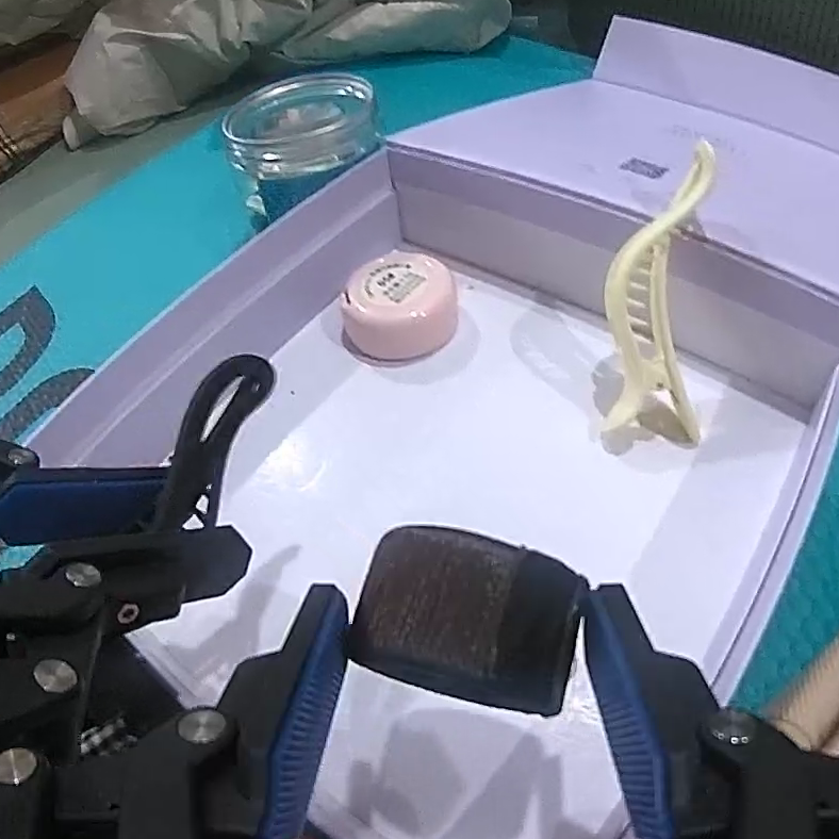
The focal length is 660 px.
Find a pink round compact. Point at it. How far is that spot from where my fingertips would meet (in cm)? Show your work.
Where the fingertips would meet: at (462, 594), depth ≈ 12.9 cm
Pink round compact: at (401, 300), depth ≈ 27.2 cm
Forward = object depth − fingertip depth = 27.2 − 12.9 = 14.3 cm
Right of the fingertips ≈ -2.4 cm
Down from the fingertips ≈ -8.4 cm
Distance = √(forward² + right² + down²) = √(14.3² + (-2.4)² + (-8.4)²) = 16.8 cm
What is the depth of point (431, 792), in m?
0.172
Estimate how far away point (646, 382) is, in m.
0.241
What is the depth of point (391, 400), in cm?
26.3
